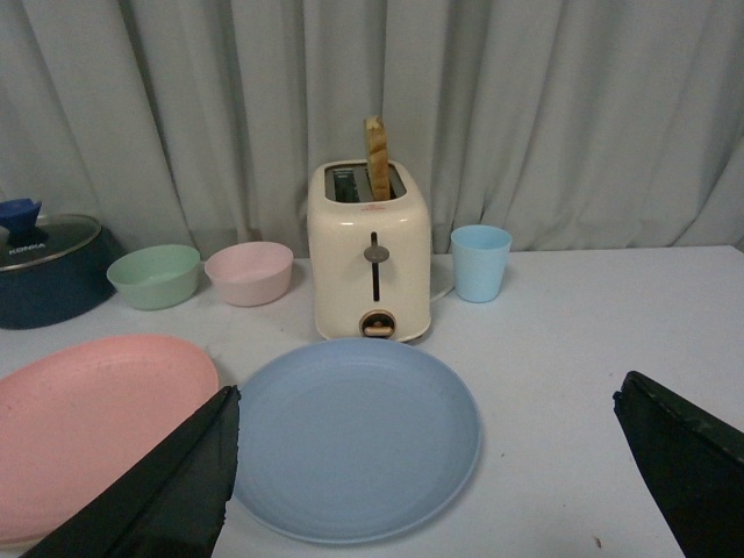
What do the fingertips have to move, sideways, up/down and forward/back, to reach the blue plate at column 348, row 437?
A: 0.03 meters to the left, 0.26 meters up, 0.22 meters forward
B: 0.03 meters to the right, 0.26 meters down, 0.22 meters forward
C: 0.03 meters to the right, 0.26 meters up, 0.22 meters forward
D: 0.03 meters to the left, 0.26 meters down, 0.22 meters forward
D

